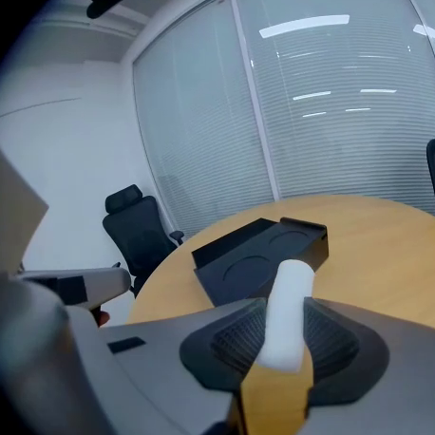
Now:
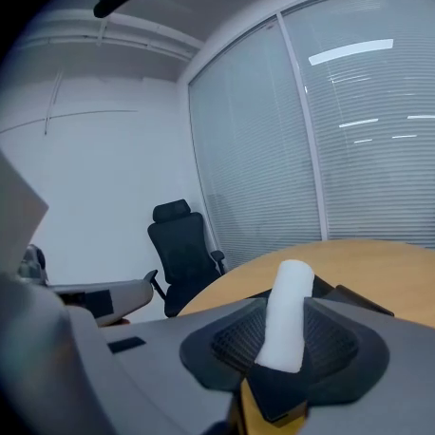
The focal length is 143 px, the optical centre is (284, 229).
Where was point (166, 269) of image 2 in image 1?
[128, 261]
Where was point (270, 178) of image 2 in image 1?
[221, 152]
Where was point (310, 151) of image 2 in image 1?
[258, 124]
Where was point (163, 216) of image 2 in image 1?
[116, 205]
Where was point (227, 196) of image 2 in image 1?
[180, 175]
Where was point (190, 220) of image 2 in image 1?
[144, 206]
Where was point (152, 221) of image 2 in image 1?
[106, 213]
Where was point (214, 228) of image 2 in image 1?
[168, 208]
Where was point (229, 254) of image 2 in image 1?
[188, 235]
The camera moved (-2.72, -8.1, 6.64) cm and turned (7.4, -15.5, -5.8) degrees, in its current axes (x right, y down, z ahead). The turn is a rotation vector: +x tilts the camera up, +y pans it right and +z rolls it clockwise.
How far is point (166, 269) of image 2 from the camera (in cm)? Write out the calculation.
Match in image 1: (128, 261)
Lens distortion: too large to triangulate
Depth by eye ≈ 100.5 cm
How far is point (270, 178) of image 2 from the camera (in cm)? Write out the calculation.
Match in image 1: (221, 152)
Lens distortion: too large to triangulate
Depth by eye ≈ 82.5 cm
